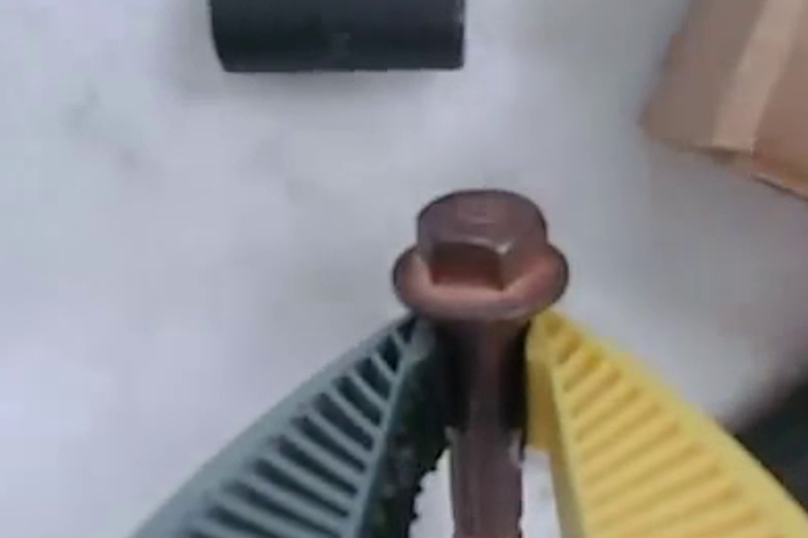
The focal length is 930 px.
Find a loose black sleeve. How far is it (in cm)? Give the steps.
Position in the image: (339, 9)
Edge pixels: (209, 9), (464, 7)
Size in the image = √((464 - 209)² + (9 - 7)²) = 255 px
Real size ≈ 3.5 cm
Depth = focal length · real size / size in the image = 930 · 3.5 / 255 = 12.8 cm
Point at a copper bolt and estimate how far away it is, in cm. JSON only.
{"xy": [481, 264], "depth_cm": 11.3}
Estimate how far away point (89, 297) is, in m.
0.147
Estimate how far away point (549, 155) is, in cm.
14.9
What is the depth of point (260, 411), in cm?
15.0
